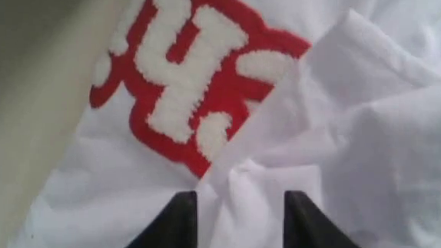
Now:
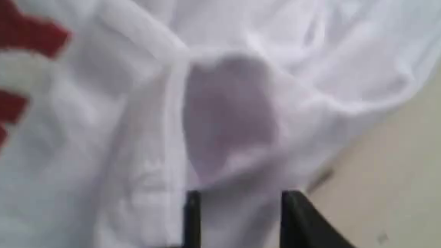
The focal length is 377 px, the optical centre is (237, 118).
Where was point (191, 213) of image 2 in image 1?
on the gripper
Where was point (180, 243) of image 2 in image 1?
on the gripper
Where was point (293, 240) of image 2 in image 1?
on the gripper
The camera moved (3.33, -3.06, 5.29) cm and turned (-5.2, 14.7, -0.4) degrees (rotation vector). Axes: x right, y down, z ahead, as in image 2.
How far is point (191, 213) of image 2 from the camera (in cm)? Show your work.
Same point in image 1: it moves with the camera, so can't triangulate
Depth ~ 10.0 cm
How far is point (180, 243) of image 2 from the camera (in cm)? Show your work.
Same point in image 1: it moves with the camera, so can't triangulate
Depth ~ 8.8 cm
